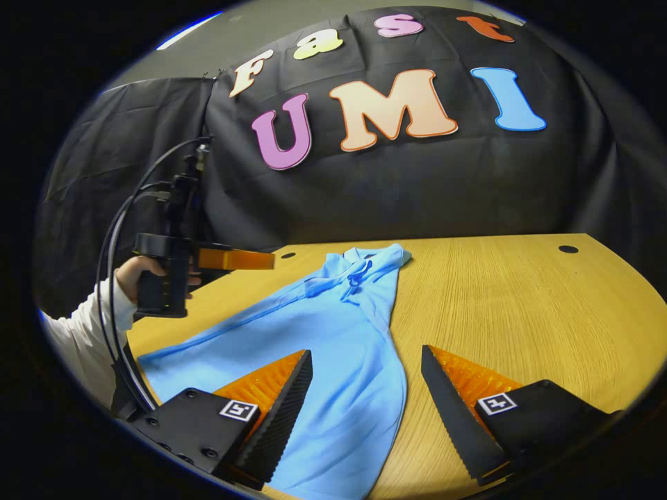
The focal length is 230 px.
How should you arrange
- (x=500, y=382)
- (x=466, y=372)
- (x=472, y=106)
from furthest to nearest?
(x=472, y=106) → (x=466, y=372) → (x=500, y=382)

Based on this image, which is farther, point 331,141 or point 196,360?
point 331,141

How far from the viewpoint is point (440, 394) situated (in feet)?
0.274

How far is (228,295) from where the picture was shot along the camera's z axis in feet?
1.664

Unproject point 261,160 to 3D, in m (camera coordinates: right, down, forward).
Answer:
(-0.300, -0.403, 0.794)

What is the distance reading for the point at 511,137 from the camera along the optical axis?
374mm

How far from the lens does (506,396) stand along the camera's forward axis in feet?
0.160

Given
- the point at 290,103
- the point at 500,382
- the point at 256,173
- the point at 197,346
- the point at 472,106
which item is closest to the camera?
the point at 500,382

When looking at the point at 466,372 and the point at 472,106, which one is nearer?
the point at 466,372

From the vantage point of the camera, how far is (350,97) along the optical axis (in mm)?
554

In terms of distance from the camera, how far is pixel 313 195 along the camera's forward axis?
29.77 inches

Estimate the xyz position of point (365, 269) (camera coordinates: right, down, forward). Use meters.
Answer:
(0.066, 0.046, 0.454)

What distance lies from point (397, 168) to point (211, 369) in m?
0.682

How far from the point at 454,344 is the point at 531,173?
564mm

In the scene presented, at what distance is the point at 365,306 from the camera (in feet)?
1.064

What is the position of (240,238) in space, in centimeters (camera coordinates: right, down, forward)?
(-43.4, -6.2, 96.8)

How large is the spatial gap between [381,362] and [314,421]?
10.5cm

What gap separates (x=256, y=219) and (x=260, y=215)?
36mm

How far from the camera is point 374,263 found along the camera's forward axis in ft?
1.560

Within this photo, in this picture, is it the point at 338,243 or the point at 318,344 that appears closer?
the point at 318,344

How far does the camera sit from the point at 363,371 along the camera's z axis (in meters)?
0.198

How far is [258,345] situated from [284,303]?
123 millimetres

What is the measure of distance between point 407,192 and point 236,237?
77.8 cm
